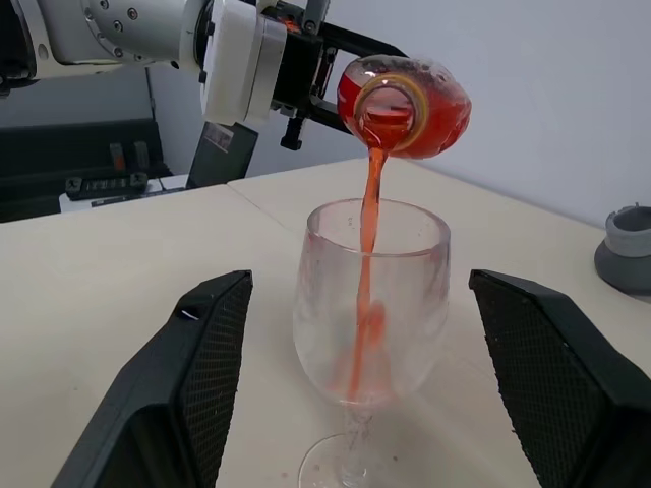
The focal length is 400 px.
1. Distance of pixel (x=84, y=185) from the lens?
roughly 103.0 cm
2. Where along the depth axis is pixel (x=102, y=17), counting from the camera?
roughly 22.8 cm
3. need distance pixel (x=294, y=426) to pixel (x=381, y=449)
roughly 6.2 cm
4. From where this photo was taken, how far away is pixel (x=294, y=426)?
roughly 28.1 cm
